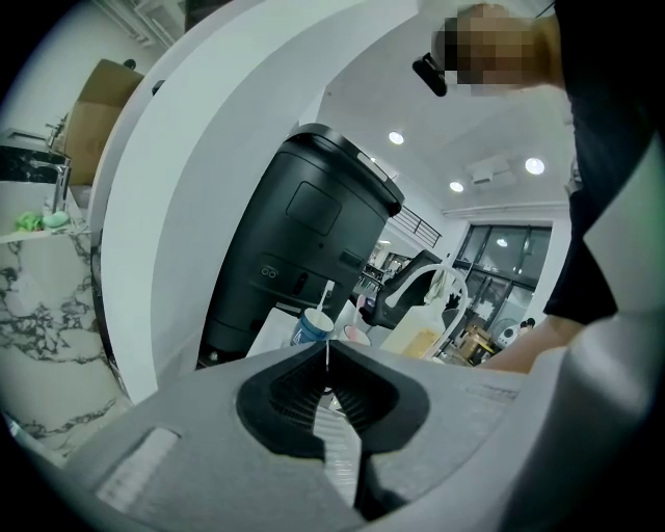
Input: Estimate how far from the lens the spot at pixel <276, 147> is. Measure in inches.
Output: roughly 13.4 inches
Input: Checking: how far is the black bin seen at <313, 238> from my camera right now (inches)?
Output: roughly 19.9 inches
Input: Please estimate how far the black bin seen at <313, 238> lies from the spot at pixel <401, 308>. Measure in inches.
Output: roughly 36.1 inches
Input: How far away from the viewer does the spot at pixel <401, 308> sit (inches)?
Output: roughly 42.3 inches
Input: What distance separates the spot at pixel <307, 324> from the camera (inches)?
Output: roughly 11.9 inches
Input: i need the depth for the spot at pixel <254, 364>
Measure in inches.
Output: roughly 2.6 inches
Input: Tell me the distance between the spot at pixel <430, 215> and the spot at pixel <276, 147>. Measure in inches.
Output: roughly 281.7 inches
